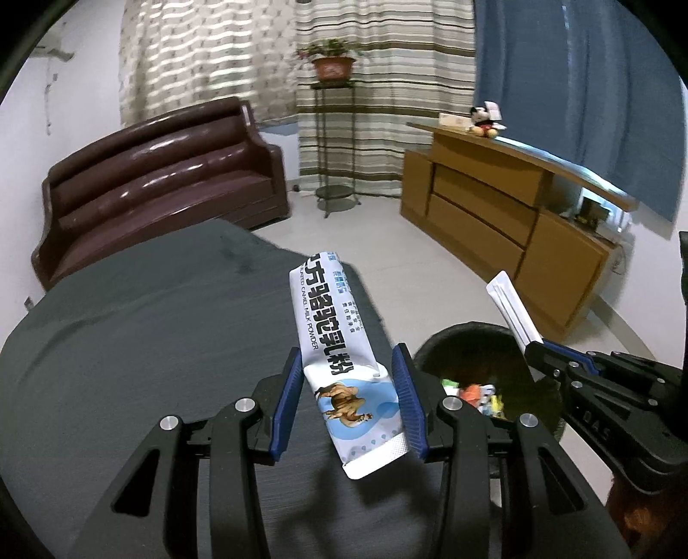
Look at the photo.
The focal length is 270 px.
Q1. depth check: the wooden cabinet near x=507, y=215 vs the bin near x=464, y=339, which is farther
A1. the wooden cabinet

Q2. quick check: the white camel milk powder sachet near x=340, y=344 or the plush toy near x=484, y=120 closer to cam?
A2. the white camel milk powder sachet

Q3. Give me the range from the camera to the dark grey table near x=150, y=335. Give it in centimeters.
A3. 22.3 cm

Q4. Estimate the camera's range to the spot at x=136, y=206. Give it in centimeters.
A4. 131.2 cm

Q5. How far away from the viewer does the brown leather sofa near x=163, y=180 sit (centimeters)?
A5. 138.1 cm

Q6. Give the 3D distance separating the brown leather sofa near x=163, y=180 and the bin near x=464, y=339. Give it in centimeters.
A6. 196.1 cm

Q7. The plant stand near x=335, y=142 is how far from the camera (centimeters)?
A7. 173.4 cm

